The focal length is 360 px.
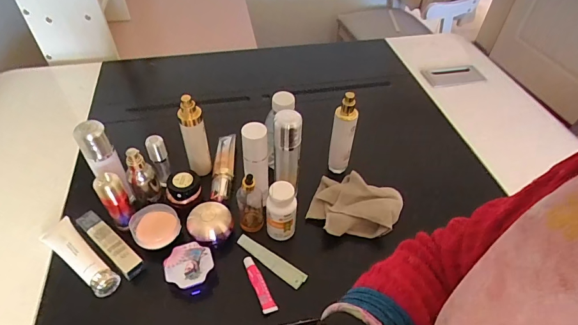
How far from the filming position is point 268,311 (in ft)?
1.80

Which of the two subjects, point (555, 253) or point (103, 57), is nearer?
point (555, 253)

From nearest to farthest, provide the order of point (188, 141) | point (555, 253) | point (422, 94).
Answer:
point (555, 253) < point (188, 141) < point (422, 94)

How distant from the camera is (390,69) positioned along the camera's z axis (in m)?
1.00

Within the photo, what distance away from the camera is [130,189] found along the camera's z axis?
0.65 metres

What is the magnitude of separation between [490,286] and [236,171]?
1.838 feet

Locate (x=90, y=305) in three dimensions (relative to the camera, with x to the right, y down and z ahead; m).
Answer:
(-0.307, 0.221, 0.559)

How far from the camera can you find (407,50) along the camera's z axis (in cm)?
107.4

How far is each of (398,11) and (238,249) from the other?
1.74 metres

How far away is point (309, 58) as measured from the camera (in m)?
0.95

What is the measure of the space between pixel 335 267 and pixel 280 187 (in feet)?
0.57

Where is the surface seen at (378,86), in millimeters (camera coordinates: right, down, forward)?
(245, -210, 995)

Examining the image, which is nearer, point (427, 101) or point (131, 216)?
point (131, 216)

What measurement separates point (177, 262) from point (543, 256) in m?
0.50

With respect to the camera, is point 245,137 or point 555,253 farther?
point 245,137

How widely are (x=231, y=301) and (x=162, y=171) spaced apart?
0.915 ft

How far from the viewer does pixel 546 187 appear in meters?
0.25

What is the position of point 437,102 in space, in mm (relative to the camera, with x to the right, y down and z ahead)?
(419, -170, 1018)

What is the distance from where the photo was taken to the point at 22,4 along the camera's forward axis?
900 mm

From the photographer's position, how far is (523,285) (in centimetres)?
21.1

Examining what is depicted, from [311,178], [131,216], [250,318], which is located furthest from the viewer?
[311,178]

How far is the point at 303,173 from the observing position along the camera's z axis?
1.09 metres

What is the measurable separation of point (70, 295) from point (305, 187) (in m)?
0.68
